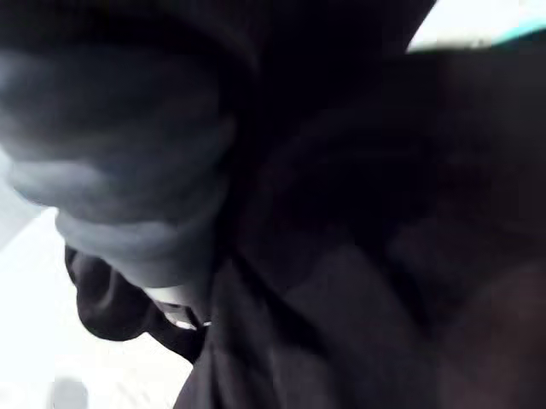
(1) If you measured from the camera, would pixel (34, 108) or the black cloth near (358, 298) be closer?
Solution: Pixel (34, 108)
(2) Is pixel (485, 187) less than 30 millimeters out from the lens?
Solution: No
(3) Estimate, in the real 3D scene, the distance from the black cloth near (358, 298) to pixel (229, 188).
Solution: Roughly 42 millimeters
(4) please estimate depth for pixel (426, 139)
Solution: Roughly 65 millimeters
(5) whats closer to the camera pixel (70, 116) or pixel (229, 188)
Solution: Pixel (70, 116)
